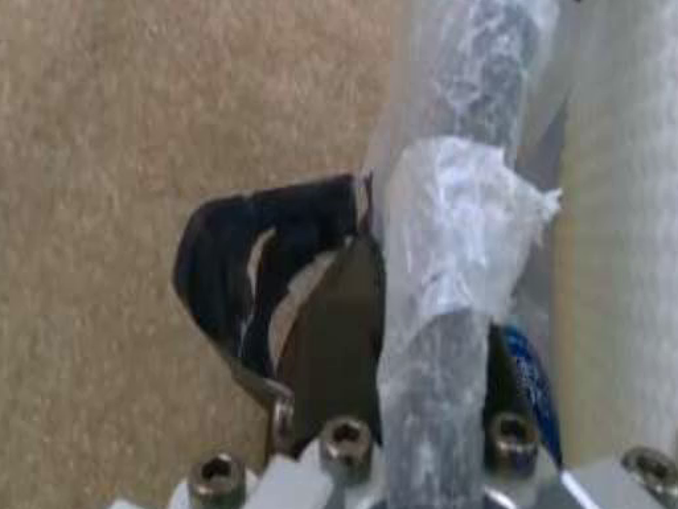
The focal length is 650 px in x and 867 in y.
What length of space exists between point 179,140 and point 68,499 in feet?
0.554

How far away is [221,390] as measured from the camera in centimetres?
36.1

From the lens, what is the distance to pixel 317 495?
85 millimetres

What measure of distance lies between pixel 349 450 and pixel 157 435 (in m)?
0.268

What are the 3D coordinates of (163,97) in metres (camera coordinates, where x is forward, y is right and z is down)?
(0.401, -0.109, -0.073)

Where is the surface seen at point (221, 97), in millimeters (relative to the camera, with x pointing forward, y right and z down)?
(416, -76, -75)

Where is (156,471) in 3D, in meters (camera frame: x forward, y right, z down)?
(0.336, -0.097, 0.086)

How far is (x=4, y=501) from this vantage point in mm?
306

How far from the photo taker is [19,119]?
0.363 meters

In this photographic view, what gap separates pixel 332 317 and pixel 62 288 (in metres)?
0.267

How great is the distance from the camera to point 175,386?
353mm

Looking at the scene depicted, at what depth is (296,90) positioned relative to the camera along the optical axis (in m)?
0.440

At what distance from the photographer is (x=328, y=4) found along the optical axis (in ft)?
1.547

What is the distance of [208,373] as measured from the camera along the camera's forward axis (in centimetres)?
36.2

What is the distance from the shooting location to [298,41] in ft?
1.479
